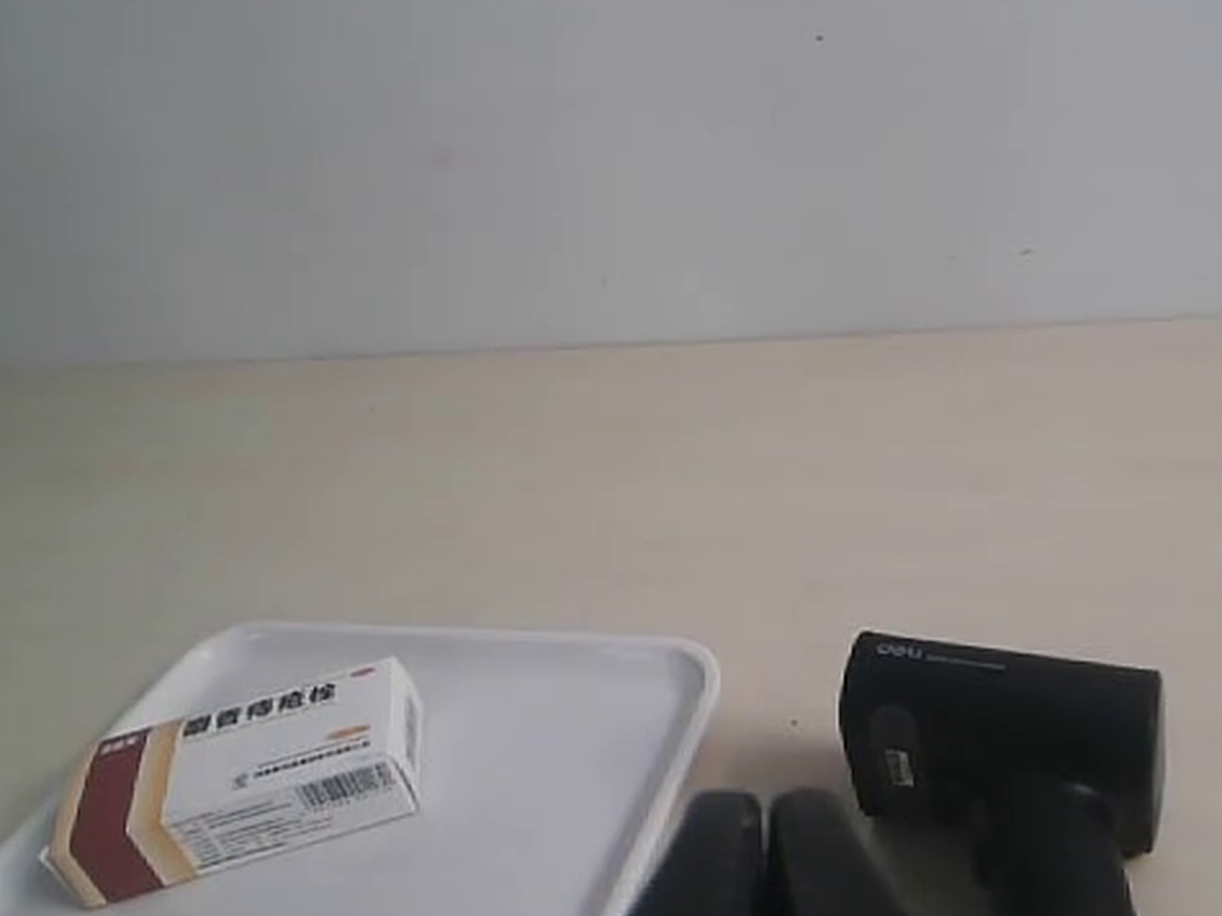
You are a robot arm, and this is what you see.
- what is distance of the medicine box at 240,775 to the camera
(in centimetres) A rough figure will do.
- 44 centimetres
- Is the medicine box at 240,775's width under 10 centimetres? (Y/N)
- Y
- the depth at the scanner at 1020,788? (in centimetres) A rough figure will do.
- 36 centimetres
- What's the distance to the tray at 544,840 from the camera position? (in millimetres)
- 433 millimetres
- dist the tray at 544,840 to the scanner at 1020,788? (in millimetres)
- 167 millimetres
